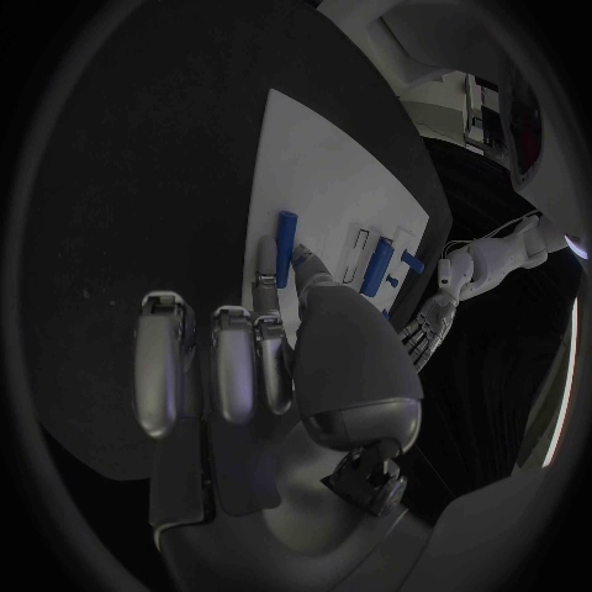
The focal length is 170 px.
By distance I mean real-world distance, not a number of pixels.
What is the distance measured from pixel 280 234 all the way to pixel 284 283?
0.113 feet

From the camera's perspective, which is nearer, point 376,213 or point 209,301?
point 209,301

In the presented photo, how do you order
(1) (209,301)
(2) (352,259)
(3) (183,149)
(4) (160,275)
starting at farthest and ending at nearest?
1. (2) (352,259)
2. (1) (209,301)
3. (4) (160,275)
4. (3) (183,149)

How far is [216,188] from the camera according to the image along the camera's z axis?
9.5 cm

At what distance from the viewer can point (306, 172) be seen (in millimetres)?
121

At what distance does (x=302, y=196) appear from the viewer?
129 millimetres

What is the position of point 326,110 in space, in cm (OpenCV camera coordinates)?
(2.8, -12.1, 10.2)

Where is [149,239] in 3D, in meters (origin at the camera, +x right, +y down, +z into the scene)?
(-0.095, -0.030, 0.085)

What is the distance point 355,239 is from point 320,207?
0.07 m

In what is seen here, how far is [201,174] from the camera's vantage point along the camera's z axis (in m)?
0.09

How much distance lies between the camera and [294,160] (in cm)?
11.2

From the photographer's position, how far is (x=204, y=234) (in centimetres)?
10.5

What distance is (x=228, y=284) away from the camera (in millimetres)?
133

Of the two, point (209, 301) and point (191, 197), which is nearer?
point (191, 197)

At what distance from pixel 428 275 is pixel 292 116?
0.71 meters

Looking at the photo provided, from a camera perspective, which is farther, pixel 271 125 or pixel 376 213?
pixel 376 213

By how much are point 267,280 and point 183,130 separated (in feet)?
0.33

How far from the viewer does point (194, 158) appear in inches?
3.09

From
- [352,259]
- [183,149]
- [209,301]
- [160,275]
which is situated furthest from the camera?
[352,259]

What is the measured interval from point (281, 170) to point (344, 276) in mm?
122

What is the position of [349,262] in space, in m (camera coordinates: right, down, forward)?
(0.068, -0.031, 0.187)

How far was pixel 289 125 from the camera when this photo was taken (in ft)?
0.32

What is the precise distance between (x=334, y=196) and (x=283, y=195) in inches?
2.18
